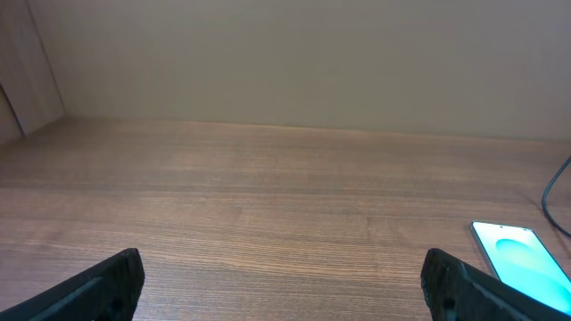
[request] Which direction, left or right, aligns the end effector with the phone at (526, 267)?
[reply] I'd say right.
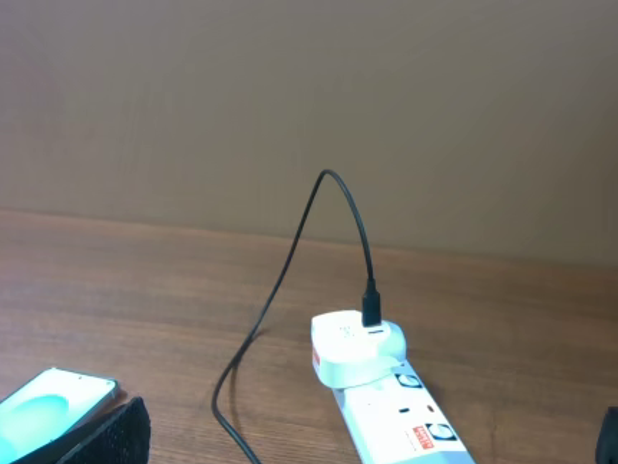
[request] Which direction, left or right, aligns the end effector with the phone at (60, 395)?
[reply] I'd say left.
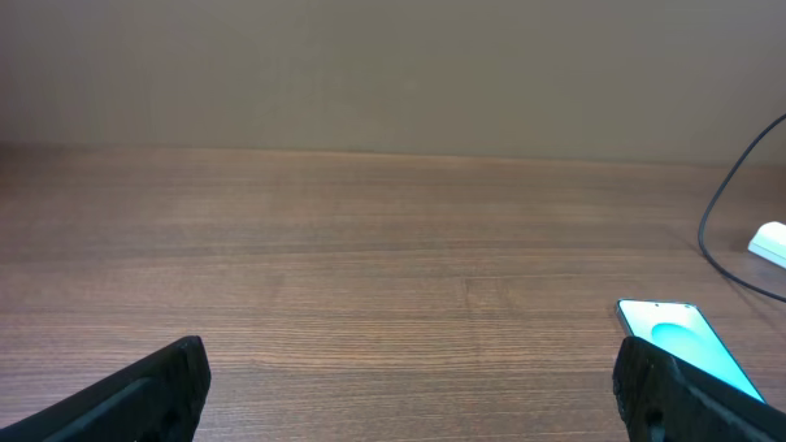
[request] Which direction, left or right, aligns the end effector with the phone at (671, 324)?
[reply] I'd say right.
